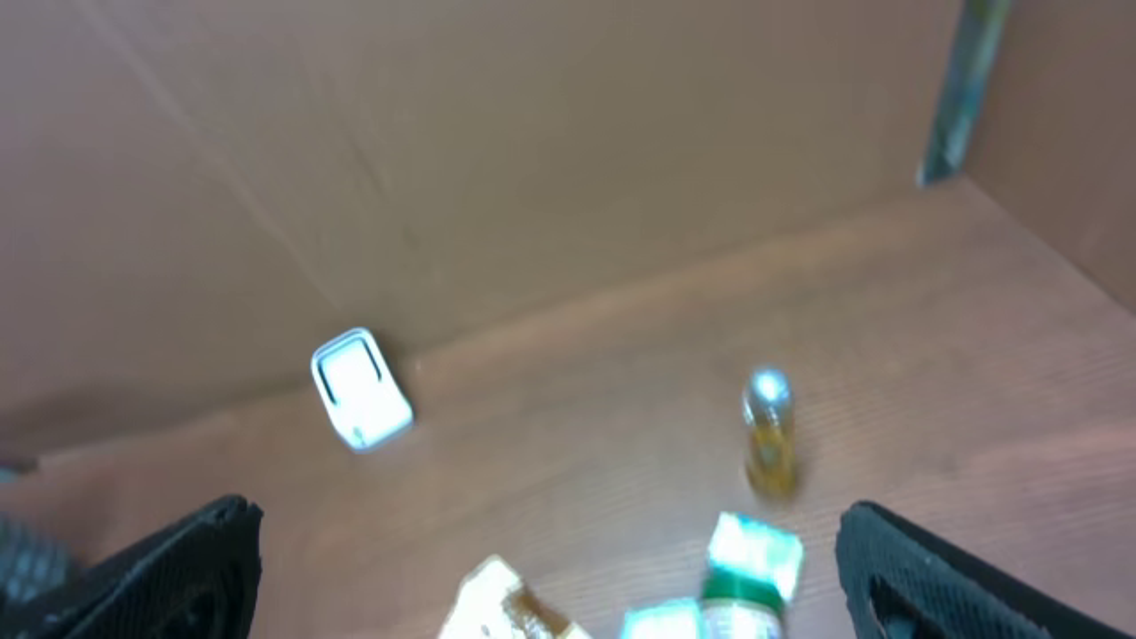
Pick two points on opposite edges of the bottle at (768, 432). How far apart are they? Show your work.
Real size ≈ 3.9 cm
Edge pixels: (747, 433), (792, 431)
Apparent size = √((792 - 747)² + (433 - 431)²) = 45 px
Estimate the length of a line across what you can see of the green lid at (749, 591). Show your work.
Real size ≈ 6.4 cm
Edge pixels: (703, 583), (780, 597)
Apparent size = √((780 - 703)² + (597 - 583)²) = 78 px
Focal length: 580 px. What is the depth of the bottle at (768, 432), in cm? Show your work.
Distance = focal length · real size / apparent size = 580 · 3.9 / 45 = 50.3 cm
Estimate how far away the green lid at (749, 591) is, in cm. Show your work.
Distance = focal length · real size / apparent size = 580 · 6.4 / 78 = 47.6 cm
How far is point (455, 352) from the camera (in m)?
0.822
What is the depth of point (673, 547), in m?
0.570
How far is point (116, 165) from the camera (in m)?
0.588
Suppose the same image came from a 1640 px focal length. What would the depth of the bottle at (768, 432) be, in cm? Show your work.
Distance = focal length · real size / apparent size = 1640 · 3.9 / 45 = 142.1 cm
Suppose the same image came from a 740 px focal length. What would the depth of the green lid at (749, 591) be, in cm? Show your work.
Distance = focal length · real size / apparent size = 740 · 6.4 / 78 = 60.7 cm
